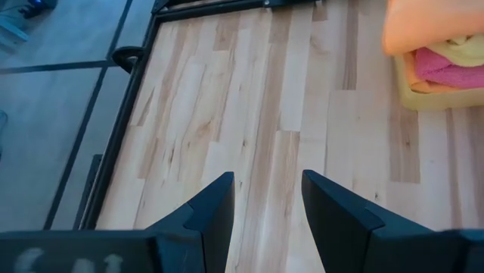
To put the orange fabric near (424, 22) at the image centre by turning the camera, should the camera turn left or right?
right

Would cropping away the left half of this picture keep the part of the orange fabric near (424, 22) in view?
yes

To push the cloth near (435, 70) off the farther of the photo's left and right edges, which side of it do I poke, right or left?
right

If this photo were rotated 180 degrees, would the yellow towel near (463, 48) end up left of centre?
yes

